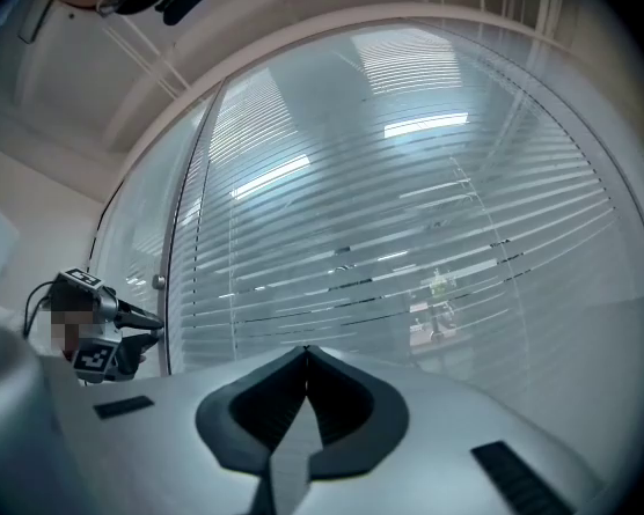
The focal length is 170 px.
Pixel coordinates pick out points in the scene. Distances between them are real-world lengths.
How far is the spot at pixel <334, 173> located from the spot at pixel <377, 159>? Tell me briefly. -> About 6.5 cm.
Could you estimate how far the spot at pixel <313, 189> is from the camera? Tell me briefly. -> 24.6 cm from the camera.
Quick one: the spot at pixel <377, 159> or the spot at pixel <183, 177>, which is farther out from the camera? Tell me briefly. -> That's the spot at pixel <183, 177>.
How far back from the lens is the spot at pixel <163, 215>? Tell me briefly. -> 40.2 cm from the camera.
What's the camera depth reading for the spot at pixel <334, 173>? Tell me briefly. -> Roughly 24.5 cm.
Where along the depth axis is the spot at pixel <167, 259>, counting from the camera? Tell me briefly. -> I'd say 28.9 cm.
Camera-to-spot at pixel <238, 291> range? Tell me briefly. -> About 23.5 cm from the camera.
